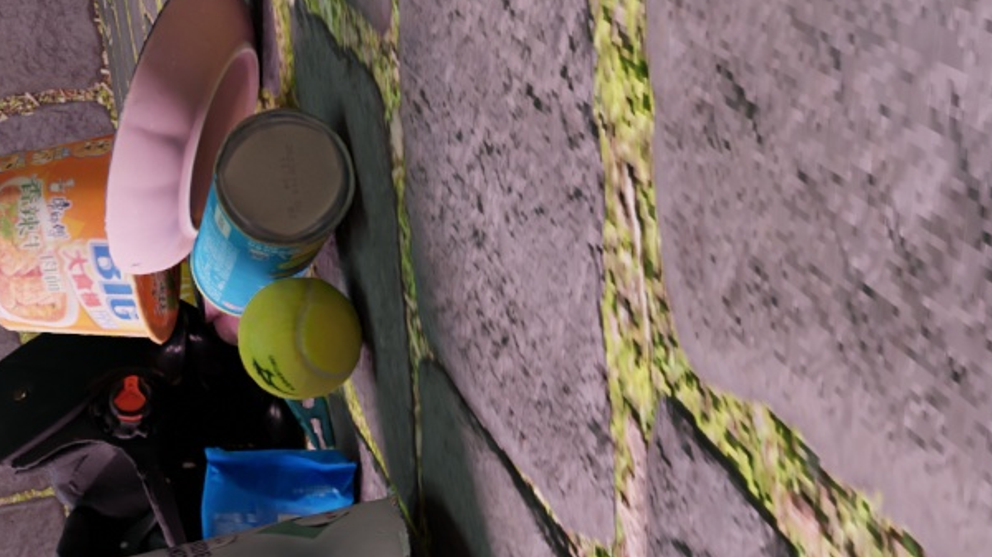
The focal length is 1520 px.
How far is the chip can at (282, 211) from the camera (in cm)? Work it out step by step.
Edges: (331, 128), (206, 302)
Actual span parallel to the image plane ≈ 11.8 cm
Span in the image = √((331 − 206)² + (302 − 128)²) = 214 px
Depth = focal length × actual span ÷ span in the image = 1520 × 11.8 ÷ 214 = 83.8 cm
